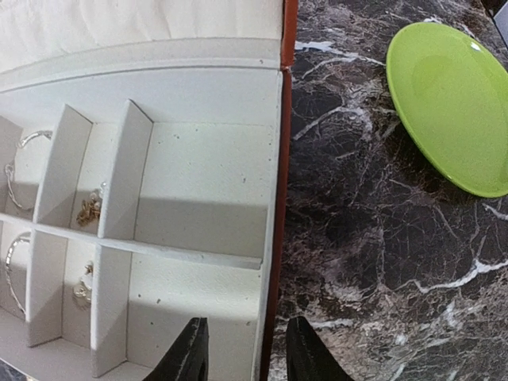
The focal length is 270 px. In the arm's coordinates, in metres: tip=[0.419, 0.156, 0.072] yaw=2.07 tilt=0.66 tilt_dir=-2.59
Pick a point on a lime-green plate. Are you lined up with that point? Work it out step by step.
Lime-green plate: pixel (447, 82)
Going straight down, the gripper lands at: (252, 302)
Error right in the picture ~ 0.156 m
Error up in the picture ~ 0.147 m
Picture right, in the arm's axes = (cos(yaw), sin(yaw)) = (cos(2.07), sin(2.07)) = (-0.479, 0.878)
Picture up, in the arm's axes = (-sin(yaw), cos(yaw)) = (-0.878, -0.479)
Move = error right * picture right + error up * picture up = 0.156 * (-0.479, 0.878) + 0.147 * (-0.878, -0.479) = (-0.204, 0.067) m
New position = tip + move = (0.419, 0.156) + (-0.204, 0.067) = (0.215, 0.223) m
Distance to move = sqrt((-0.204)**2 + 0.067**2) = 0.215 m
Lined up (within 0.02 m)? 0.215 >= 0.02, so no
